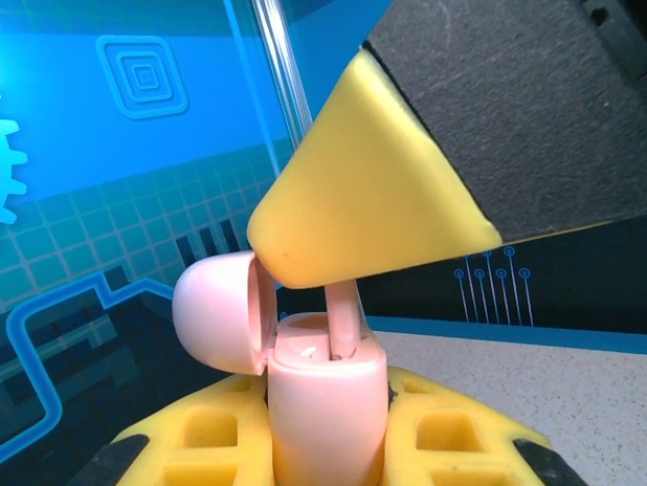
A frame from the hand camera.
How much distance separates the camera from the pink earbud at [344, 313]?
71 millimeters
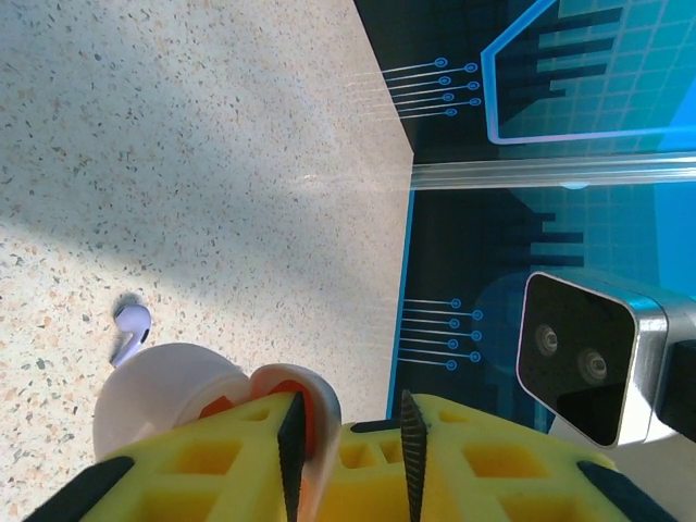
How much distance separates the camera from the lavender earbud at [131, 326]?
212 millimeters
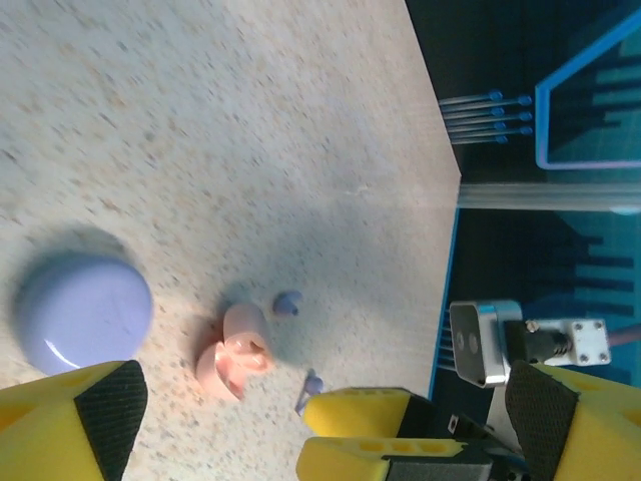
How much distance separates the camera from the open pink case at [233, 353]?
218 millimeters
